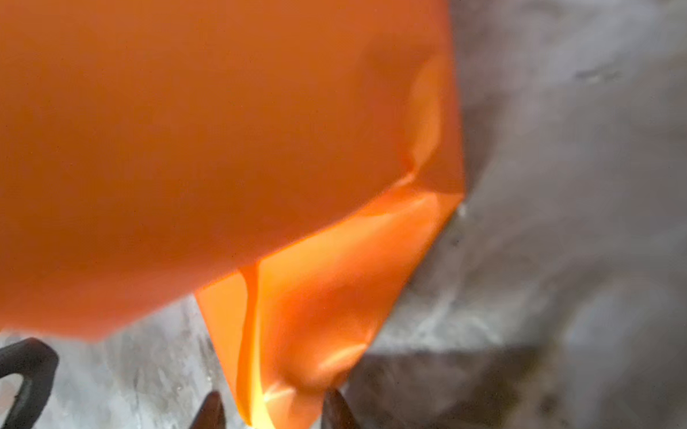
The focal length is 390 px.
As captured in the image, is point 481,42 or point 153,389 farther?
point 153,389

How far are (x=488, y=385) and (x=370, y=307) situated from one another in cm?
2.5

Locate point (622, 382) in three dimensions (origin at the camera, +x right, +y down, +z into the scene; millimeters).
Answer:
(40, 23, 67)

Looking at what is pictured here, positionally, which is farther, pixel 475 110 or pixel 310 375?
pixel 310 375

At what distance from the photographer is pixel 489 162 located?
2.88 inches

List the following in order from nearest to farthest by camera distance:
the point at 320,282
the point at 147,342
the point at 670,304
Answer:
the point at 670,304 → the point at 320,282 → the point at 147,342

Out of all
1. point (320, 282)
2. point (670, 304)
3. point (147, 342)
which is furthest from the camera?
point (147, 342)

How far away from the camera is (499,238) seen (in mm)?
74

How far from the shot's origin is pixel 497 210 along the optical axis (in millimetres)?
74

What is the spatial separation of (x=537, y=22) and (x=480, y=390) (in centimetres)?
6.1

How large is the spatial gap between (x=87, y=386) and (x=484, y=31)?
325 millimetres

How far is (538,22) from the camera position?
66mm

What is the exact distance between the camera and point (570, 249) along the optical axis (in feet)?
0.224

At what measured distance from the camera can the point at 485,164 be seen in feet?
0.242

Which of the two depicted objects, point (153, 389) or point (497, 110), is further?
point (153, 389)

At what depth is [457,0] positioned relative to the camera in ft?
0.236

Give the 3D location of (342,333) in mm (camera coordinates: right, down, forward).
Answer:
(-1, 25, 91)

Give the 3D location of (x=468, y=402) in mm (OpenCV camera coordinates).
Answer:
(23, 34, 82)

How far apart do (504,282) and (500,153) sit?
21 mm

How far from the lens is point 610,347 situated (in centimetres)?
6.7

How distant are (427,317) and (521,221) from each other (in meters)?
0.026

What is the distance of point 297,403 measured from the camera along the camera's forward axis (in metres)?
0.099

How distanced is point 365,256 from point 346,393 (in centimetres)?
3.9
